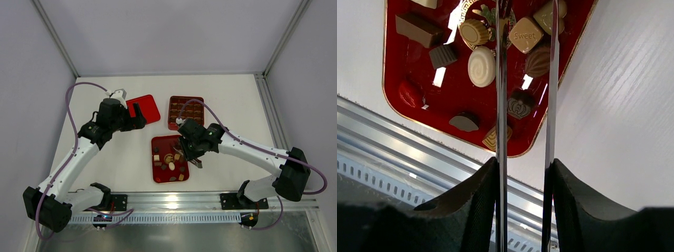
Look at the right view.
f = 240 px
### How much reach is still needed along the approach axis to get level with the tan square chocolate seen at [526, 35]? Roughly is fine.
4in

